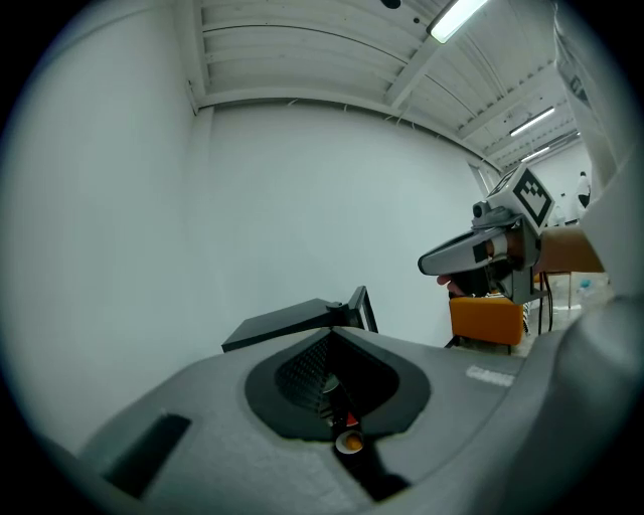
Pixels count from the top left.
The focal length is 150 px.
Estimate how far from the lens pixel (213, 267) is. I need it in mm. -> 713 mm
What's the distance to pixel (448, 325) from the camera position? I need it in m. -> 1.189 m
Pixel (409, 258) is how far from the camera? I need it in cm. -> 112.3 cm
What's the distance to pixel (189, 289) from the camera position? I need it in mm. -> 620 mm
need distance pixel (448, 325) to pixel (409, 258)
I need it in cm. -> 88.0 cm
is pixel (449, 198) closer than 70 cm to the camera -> no
